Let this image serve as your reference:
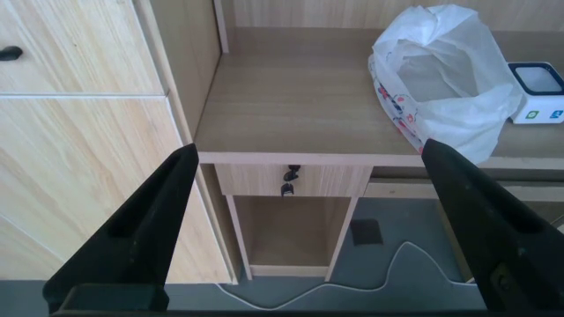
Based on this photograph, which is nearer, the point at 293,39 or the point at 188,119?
the point at 188,119

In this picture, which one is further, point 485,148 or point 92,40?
point 485,148

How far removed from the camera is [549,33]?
799 millimetres

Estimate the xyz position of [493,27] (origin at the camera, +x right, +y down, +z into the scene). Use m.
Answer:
(0.586, -0.374, 0.787)

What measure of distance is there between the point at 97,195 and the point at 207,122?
30.0 centimetres

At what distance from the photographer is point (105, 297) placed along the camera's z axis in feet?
0.21

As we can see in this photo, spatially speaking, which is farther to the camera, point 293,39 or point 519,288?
point 293,39

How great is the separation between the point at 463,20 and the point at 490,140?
0.963 feet

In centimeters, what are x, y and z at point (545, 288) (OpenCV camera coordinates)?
(6.0, 2.8, 6.5)

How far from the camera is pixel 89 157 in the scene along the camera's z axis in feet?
1.69

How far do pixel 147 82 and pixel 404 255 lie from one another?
105.9 cm

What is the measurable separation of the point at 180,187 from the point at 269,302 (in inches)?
39.35

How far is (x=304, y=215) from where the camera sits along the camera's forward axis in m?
1.05

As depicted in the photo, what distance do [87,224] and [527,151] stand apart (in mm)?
947

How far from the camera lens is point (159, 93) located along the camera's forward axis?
40.2cm

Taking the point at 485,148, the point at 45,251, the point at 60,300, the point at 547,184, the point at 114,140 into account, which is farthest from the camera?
the point at 45,251

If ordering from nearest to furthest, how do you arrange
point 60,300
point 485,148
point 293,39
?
point 60,300, point 485,148, point 293,39

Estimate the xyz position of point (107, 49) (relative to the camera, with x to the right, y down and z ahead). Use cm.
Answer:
(-21.1, -14.0, 35.4)

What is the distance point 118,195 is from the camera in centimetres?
60.7

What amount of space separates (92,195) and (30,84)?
11.04 inches

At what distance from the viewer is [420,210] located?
1.21 meters

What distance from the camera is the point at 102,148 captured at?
49.4 cm

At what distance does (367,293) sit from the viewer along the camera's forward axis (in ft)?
3.32
